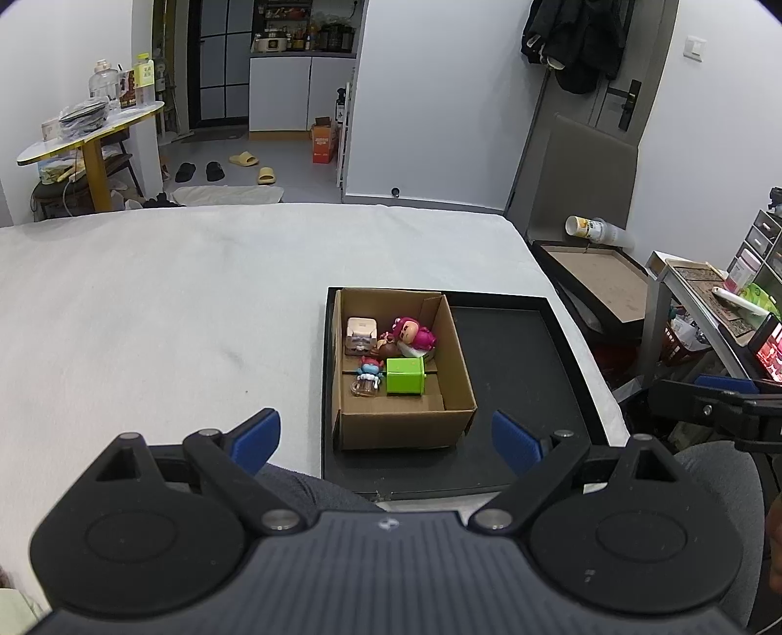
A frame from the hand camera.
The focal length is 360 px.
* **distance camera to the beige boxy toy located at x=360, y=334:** 0.515 m.
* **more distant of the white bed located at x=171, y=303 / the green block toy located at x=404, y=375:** The white bed.
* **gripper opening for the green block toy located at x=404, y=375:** 0.054 m.
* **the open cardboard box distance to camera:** 0.453 m.
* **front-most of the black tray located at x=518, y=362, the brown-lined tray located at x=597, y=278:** The black tray.
